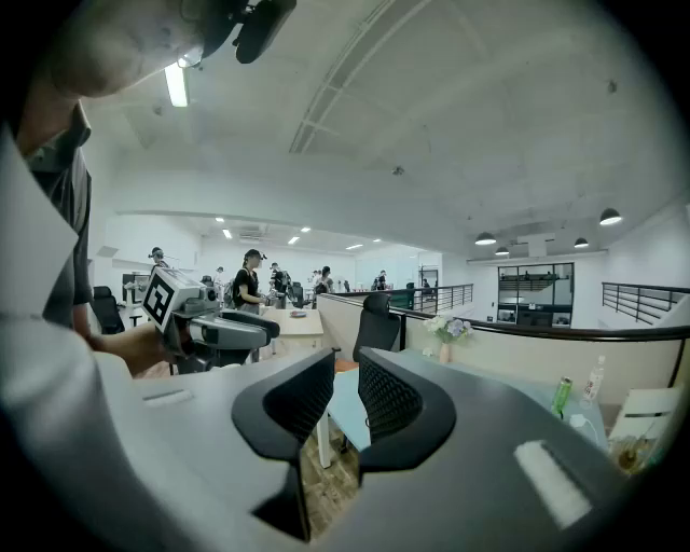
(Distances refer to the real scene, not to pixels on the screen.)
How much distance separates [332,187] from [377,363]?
305.6cm

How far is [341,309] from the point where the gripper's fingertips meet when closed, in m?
1.989

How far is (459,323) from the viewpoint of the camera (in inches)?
31.45

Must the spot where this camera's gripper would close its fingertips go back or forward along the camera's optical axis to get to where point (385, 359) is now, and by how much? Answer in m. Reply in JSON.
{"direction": "back", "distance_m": 0.019}

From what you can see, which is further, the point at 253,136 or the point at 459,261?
the point at 459,261

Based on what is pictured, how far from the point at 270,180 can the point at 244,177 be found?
0.403 m

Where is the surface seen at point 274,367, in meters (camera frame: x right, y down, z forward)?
(-0.034, 0.046, 0.065)

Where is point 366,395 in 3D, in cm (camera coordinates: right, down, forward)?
(1.3, 8.4, 9.1)

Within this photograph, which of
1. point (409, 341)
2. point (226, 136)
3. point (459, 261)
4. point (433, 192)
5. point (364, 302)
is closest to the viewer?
point (409, 341)

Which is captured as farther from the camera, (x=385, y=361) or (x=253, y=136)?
(x=253, y=136)

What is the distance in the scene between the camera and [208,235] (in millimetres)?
4805

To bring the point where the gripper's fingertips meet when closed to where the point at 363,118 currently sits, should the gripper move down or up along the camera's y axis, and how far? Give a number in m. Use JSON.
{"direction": "up", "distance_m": 2.239}

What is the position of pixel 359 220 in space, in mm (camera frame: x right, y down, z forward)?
(249, -931, 3066)

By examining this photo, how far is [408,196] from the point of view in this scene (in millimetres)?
3474

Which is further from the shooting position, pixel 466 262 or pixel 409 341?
pixel 466 262

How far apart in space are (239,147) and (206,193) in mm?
908

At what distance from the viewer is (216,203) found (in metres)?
1.855

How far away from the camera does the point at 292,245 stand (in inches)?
233.48

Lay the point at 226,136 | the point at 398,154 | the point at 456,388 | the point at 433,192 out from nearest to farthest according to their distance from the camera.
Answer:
1. the point at 456,388
2. the point at 226,136
3. the point at 398,154
4. the point at 433,192

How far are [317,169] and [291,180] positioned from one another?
1.707 feet

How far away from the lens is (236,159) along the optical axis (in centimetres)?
193.8

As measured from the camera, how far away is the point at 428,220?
12.892 ft

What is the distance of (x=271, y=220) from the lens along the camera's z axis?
227.9 centimetres

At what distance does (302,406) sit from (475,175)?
421.8cm

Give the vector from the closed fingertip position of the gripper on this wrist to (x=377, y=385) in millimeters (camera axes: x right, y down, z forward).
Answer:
(25, 15, -25)

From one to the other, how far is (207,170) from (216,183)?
10.72 inches

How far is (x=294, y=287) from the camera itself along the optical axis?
16.103 feet
